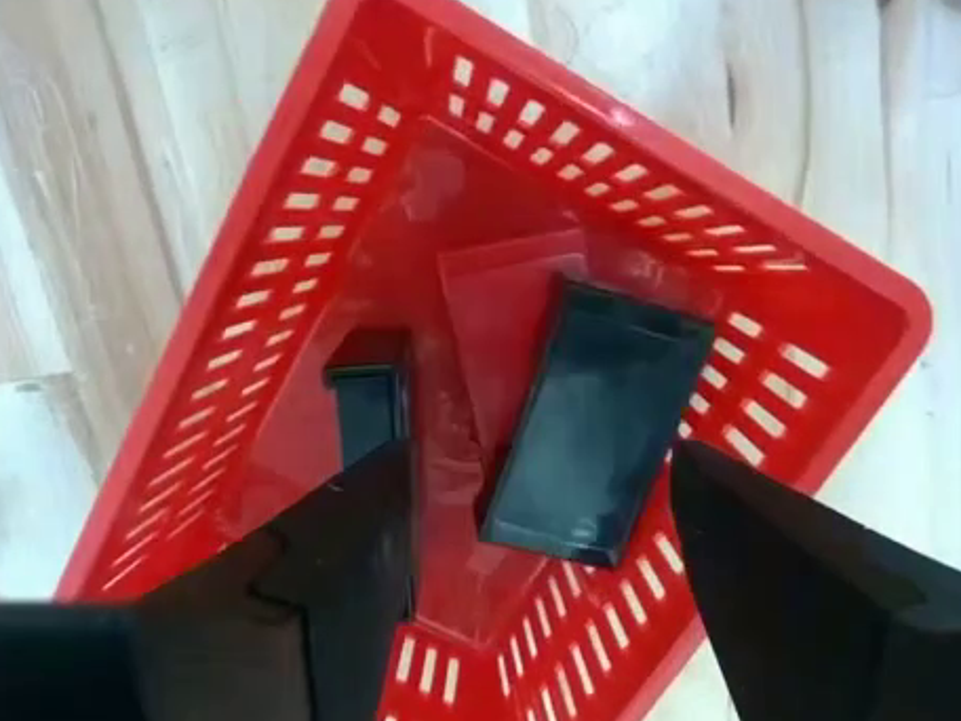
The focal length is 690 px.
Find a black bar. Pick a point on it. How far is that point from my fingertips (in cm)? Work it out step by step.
Where the fingertips would meet: pixel (545, 468), depth ≈ 10.9 cm
Black bar: pixel (595, 424), depth ≈ 14.6 cm
Ahead = object depth − fingertip depth = 14.6 − 10.9 = 3.7 cm
Right of the fingertips ≈ 1.4 cm
Down from the fingertips ≈ -0.3 cm
Distance = √(ahead² + right² + down²) = √(3.7² + 1.4² + (-0.3)²) = 4.0 cm
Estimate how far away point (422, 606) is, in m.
0.193
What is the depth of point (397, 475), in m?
0.092
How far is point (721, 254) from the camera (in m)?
0.140
